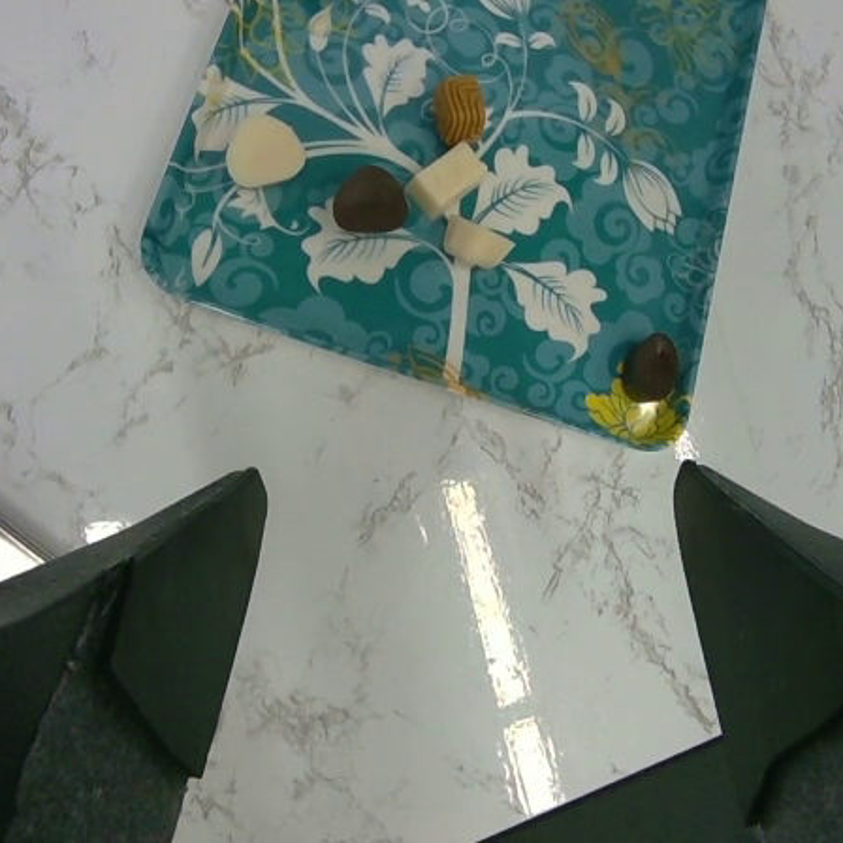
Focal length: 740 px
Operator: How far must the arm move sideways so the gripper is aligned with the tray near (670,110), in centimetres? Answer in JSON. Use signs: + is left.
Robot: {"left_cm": -11.2}
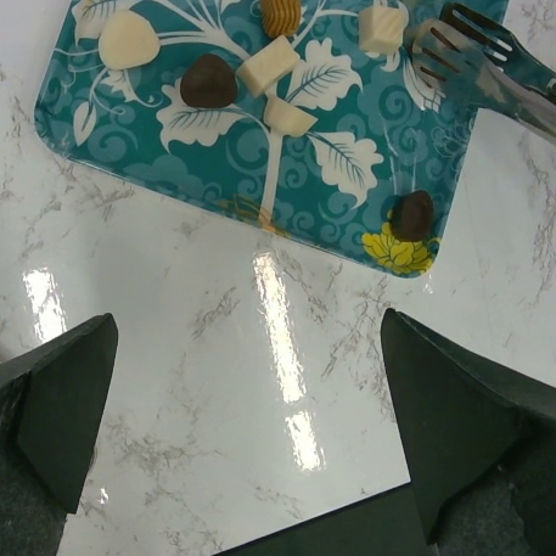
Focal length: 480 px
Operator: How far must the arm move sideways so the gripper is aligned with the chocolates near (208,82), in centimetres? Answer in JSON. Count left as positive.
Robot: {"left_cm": 2.2}
